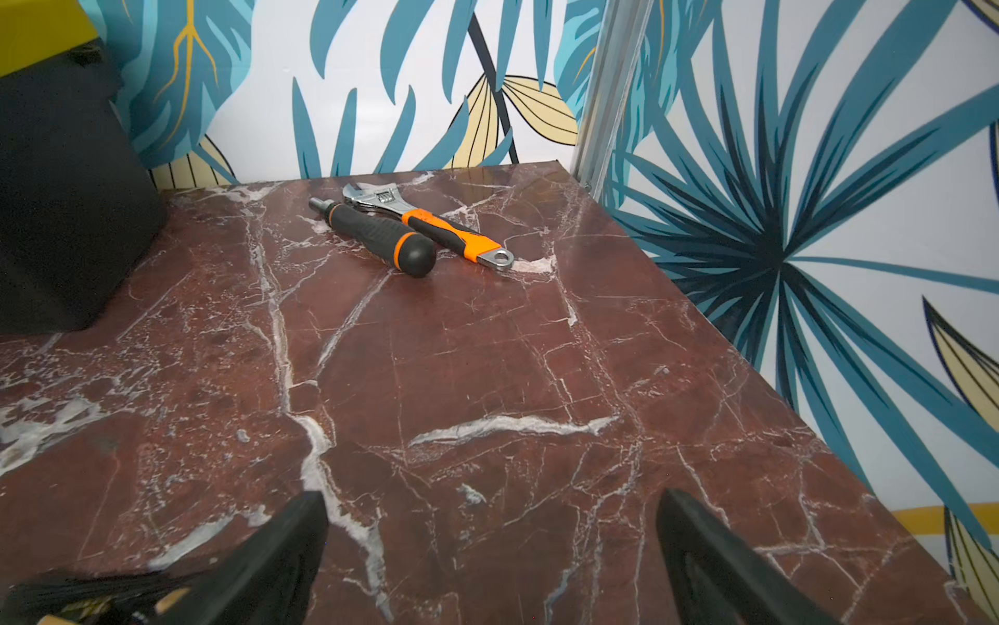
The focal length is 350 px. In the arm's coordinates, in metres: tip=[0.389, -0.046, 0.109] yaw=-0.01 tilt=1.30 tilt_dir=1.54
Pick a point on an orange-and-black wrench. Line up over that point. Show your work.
Orange-and-black wrench: at (432, 221)
Spot straight below the gripper: (477, 596)
Gap right in the image ~ -0.055 m
Gap up in the image ~ 0.265 m
Image right, in the arm's axes = (cos(yaw), sin(yaw)) = (cos(-0.01), sin(-0.01)) = (1.000, -0.010)
Image up, in the arm's axes = (-sin(yaw), cos(yaw)) = (0.010, 1.000)
Move = gap right * image right + gap up * image up = -0.055 * (1.000, -0.010) + 0.265 * (0.010, 1.000) = (-0.052, 0.266) m
Goal = tip + move = (0.389, -0.046) + (-0.052, 0.266) = (0.337, 0.220) m
Length of the move = sqrt((-0.052)**2 + 0.266**2) = 0.271 m
Lined up already (within 0.02 m)? 0.271 >= 0.02, so no
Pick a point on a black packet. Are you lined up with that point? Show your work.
Black packet: at (81, 595)
Spot straight below the gripper: (477, 596)
Gap right in the image ~ -0.164 m
Gap up in the image ~ -0.005 m
Image right, in the arm's axes = (cos(yaw), sin(yaw)) = (cos(-0.01), sin(-0.01)) = (1.000, -0.010)
Image up, in the arm's axes = (-sin(yaw), cos(yaw)) = (0.010, 1.000)
Move = gap right * image right + gap up * image up = -0.164 * (1.000, -0.010) + (-0.005) * (0.010, 1.000) = (-0.164, -0.003) m
Goal = tip + move = (0.389, -0.046) + (-0.164, -0.003) = (0.225, -0.049) m
Length of the move = sqrt((-0.164)**2 + (-0.003)**2) = 0.164 m
Lined up (within 0.02 m)? 0.164 >= 0.02, so no
